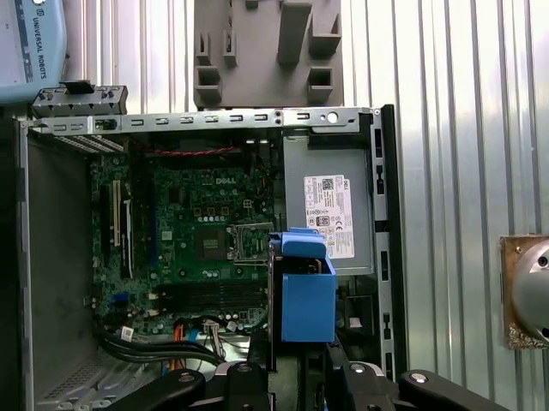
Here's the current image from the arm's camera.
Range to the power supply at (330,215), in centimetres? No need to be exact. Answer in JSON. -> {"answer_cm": 31}
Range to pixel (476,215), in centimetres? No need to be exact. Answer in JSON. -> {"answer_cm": 48}
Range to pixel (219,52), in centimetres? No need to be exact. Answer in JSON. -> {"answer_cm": 47}
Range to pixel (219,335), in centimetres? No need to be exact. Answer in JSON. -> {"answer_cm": 43}
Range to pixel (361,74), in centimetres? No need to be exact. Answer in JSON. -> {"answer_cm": 48}
